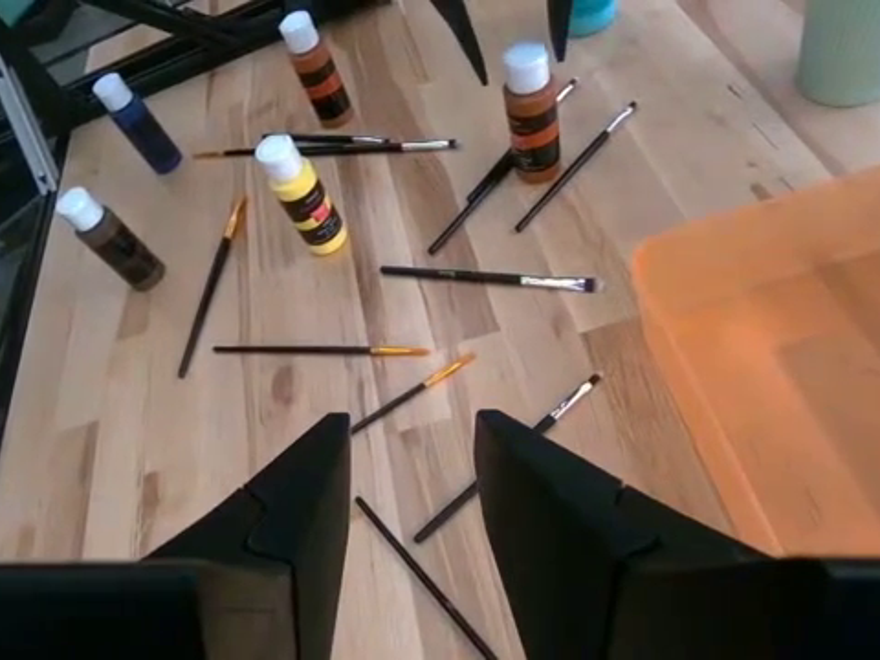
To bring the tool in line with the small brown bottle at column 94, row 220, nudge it left.
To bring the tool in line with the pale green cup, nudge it right.
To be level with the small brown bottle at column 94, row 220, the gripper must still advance 35.3 cm.
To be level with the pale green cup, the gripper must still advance 28.8 cm.
